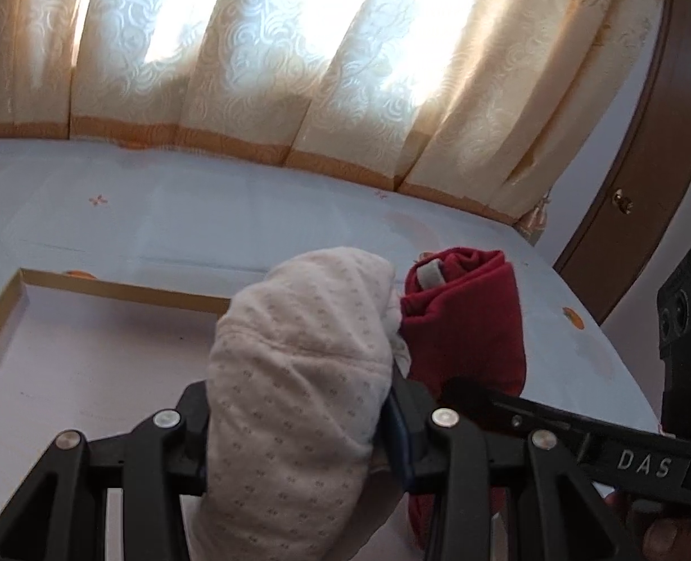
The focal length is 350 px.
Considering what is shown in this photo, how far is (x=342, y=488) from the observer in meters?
0.071

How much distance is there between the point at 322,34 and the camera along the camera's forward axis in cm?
30.6

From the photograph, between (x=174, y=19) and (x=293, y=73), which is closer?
(x=174, y=19)

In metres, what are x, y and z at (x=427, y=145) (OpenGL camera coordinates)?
(0.119, 0.187, -0.450)

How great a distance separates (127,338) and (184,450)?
0.425 feet

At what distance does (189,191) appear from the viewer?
1.001ft

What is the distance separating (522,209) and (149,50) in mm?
642

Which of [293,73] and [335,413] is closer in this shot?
[335,413]

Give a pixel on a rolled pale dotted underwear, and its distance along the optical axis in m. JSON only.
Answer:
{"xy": [299, 366], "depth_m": 0.075}

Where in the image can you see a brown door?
(654, 175)

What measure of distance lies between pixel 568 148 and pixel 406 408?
0.615 m

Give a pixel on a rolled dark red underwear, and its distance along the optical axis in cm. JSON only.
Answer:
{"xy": [468, 326], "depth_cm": 14.0}

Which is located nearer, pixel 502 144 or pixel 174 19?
pixel 174 19

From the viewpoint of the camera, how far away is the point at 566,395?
272 mm

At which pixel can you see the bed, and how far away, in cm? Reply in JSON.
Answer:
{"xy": [204, 214], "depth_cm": 28.6}

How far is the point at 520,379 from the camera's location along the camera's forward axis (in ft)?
0.451

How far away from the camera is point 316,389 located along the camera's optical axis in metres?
0.075

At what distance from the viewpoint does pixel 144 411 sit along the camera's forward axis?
0.139 m

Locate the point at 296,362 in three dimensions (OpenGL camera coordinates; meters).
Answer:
(-0.011, -0.019, -0.075)

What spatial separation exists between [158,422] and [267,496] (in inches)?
1.19

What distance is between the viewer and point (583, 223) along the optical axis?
29.20 inches
